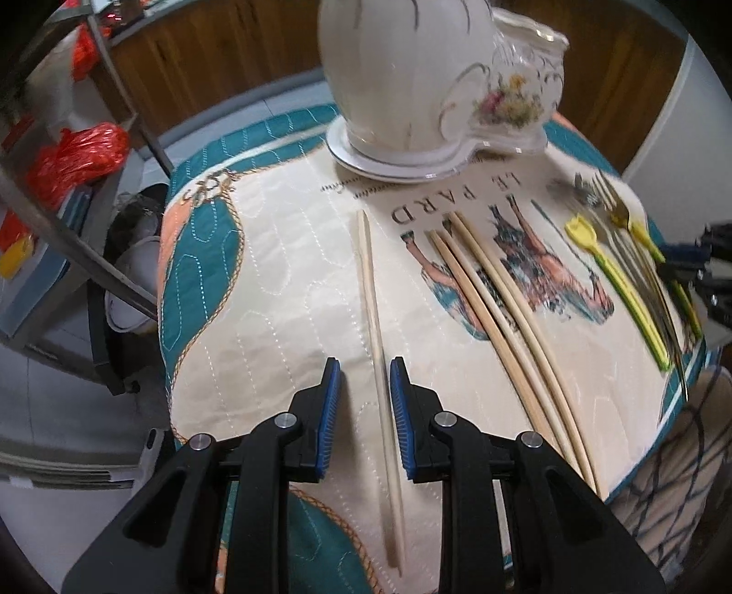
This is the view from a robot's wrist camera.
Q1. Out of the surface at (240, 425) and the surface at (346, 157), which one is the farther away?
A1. The surface at (346, 157)

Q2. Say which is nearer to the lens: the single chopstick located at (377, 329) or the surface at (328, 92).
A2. The single chopstick located at (377, 329)

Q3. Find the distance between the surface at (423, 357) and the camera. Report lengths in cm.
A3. 13.0 centimeters

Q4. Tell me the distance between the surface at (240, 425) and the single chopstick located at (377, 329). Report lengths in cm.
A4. 8.3 centimeters

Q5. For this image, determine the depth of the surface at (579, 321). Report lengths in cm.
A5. 13.1 centimeters

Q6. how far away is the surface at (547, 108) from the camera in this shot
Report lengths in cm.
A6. 12.7 centimeters

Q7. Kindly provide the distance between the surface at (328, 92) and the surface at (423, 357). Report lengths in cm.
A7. 153.9 centimeters

